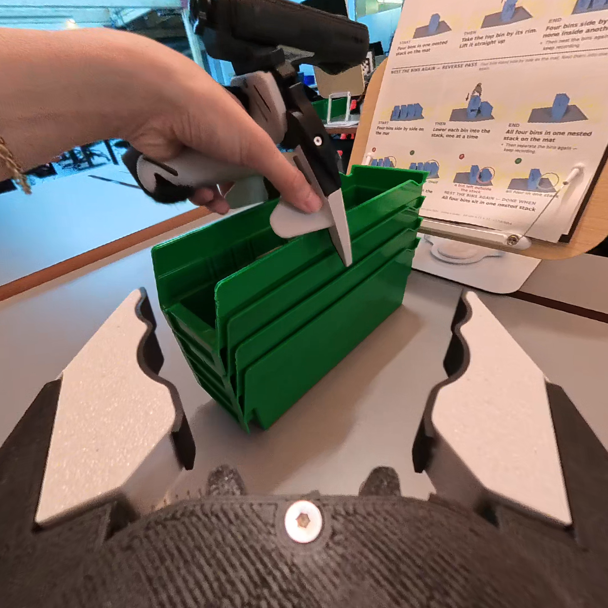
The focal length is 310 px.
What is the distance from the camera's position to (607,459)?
0.206 ft

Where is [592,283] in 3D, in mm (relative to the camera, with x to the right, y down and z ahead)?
(407, -30, 439)

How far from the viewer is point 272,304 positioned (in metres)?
0.241

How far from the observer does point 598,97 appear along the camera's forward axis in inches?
12.34

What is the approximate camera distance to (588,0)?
315mm

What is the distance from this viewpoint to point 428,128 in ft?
1.383

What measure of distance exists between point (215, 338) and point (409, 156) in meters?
0.379

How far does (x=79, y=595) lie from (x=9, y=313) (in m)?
0.732

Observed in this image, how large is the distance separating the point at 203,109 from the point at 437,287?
0.404 meters

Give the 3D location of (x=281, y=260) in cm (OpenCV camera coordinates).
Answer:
(-1.7, -3.3, 23.0)

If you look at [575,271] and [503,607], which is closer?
[503,607]

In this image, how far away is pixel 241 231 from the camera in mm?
311

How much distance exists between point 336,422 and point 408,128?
0.405 m

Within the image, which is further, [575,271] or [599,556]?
[575,271]

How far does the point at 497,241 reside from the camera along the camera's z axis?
1.192 feet

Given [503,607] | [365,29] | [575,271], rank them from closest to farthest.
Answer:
[503,607]
[365,29]
[575,271]

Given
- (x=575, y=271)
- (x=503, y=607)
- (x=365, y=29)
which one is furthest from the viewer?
(x=575, y=271)

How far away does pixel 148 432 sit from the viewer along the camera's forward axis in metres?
0.067

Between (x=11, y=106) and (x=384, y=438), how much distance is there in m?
0.341

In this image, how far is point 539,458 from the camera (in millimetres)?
63

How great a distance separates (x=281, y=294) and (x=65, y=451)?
0.614ft

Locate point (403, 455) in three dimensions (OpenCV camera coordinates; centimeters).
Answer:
(8.9, 13.6, 27.8)

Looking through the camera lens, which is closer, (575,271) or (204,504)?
(204,504)
